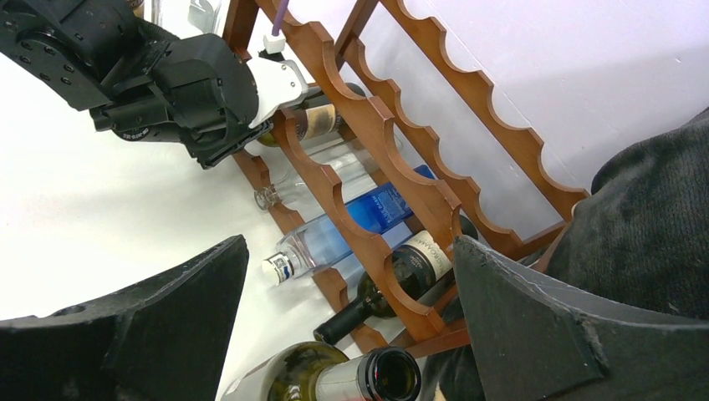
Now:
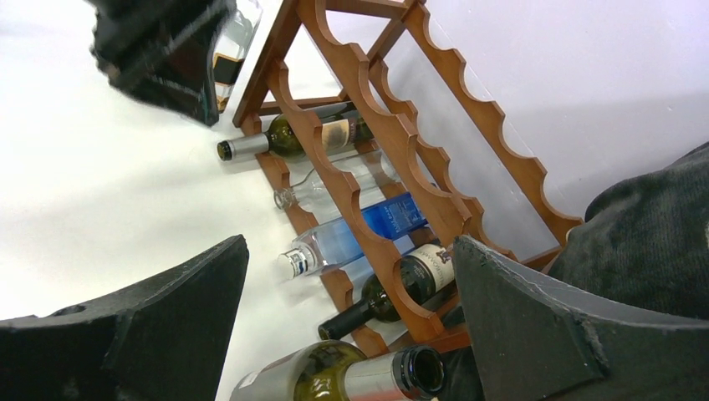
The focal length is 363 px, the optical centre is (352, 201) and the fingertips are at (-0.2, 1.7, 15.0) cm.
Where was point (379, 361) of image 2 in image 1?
[347, 367]
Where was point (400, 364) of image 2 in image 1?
[364, 371]
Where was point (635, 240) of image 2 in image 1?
[652, 211]
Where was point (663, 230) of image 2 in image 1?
[685, 198]
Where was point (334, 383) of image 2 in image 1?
[305, 391]
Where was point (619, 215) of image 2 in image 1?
[631, 184]
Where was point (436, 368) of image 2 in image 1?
[409, 373]
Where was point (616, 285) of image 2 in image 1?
[631, 265]
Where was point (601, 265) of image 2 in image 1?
[612, 242]
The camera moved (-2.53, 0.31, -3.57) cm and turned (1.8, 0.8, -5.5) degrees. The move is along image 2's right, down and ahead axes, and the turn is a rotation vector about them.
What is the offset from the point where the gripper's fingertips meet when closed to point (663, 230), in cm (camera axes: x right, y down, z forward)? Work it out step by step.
Match in image 1: (685, 198)
Lens distortion: small, but there's too little parallax to triangulate reliably
Depth ≈ 24.2 cm
Right of the camera ≈ 21.0 cm
Down from the camera ≈ 2.0 cm
Offset = (right, down, depth) − fingertips = (21.0, 2.0, 24.2) − (-0.2, 1.7, 15.0) = (21.2, 0.3, 9.2) cm
Between the fingers? no
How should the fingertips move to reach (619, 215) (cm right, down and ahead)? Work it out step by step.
Match in image 1: (631, 184)
Lens distortion: small
With the camera's turn undone = (631, 184) rotated by (-1.8, -0.8, 5.5) degrees = (623, 222)
Disparity in y = 222 − 215 = 7 px, too small to triangulate
Depth ≈ 29.5 cm
Right of the camera ≈ 22.0 cm
Down from the camera ≈ 1.2 cm
Offset = (right, down, depth) − fingertips = (22.0, 1.2, 29.5) − (-0.2, 1.7, 15.0) = (22.2, -0.5, 14.5) cm
Between the fingers? no
